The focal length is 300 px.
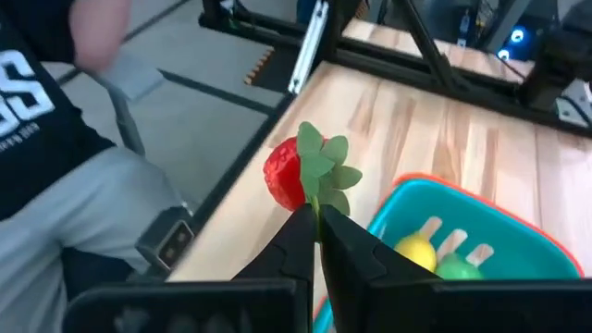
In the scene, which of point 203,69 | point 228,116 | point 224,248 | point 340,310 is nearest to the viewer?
point 340,310

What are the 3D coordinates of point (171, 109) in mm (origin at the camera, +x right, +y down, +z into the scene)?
(-696, -317, 1696)

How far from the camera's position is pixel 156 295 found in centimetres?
3.4

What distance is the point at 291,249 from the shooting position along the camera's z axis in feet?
0.231

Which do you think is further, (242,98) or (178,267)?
(242,98)

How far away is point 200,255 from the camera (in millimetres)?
336

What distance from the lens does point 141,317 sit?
0.116ft

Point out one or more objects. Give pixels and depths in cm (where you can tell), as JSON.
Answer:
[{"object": "person", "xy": [55, 139]}, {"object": "red strawberry", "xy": [283, 176], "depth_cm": 12.9}]

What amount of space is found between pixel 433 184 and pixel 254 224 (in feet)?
0.664

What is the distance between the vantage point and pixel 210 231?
0.353 m

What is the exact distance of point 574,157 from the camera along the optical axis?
0.451 meters

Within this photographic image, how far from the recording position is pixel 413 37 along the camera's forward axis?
19.02 inches

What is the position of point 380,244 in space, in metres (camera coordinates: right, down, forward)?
(0.021, 0.019, 0.074)

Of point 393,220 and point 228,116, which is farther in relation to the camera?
point 228,116

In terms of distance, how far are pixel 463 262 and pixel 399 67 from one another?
1.231 ft

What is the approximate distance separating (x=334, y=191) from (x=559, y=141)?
0.532 m

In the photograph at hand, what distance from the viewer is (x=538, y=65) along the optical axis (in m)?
0.449

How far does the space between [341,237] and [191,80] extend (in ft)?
6.415
